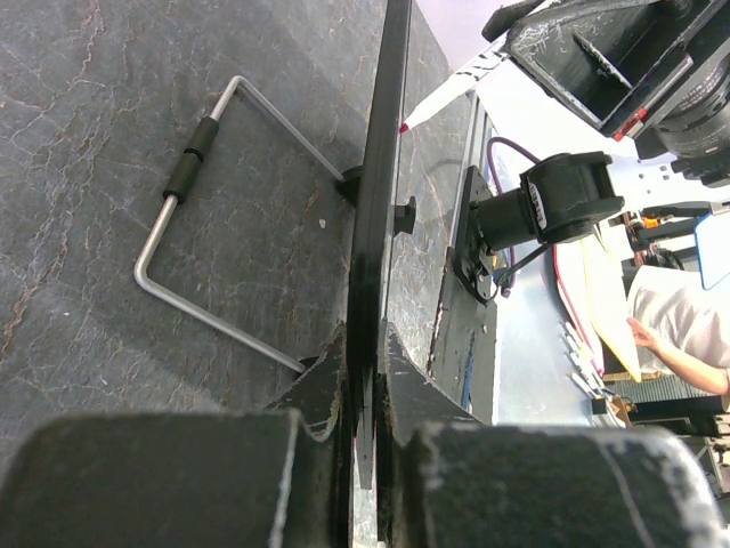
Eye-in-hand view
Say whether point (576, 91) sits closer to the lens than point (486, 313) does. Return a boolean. true
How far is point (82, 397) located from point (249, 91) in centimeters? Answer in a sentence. They're about 20.1 cm apart.
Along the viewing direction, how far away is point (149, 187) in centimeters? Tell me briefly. 20.7 cm, roughly.
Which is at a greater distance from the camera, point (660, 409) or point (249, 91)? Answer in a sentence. My answer is point (660, 409).
